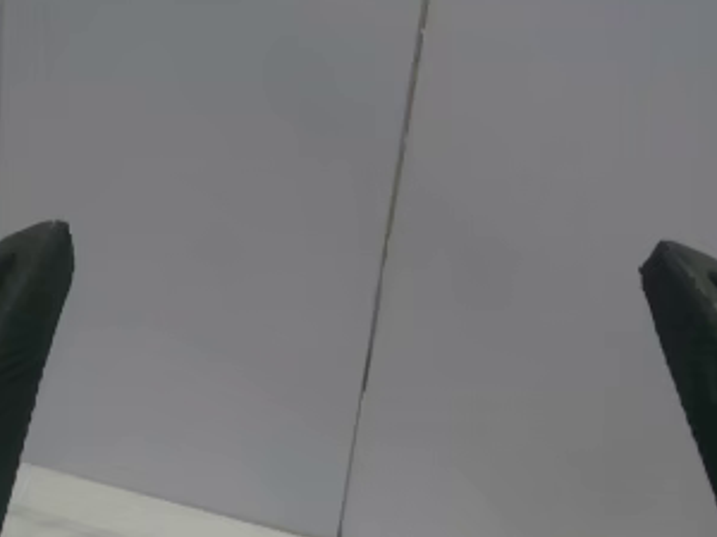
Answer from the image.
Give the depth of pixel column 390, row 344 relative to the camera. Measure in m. 0.711 metres.
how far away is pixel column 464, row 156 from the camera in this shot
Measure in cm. 66.7 centimetres.
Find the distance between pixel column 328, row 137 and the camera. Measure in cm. 68.2 centimetres.
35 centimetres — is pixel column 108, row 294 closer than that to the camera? No.
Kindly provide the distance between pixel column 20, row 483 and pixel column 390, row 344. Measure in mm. 413 millimetres.
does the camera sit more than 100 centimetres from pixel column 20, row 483 No.
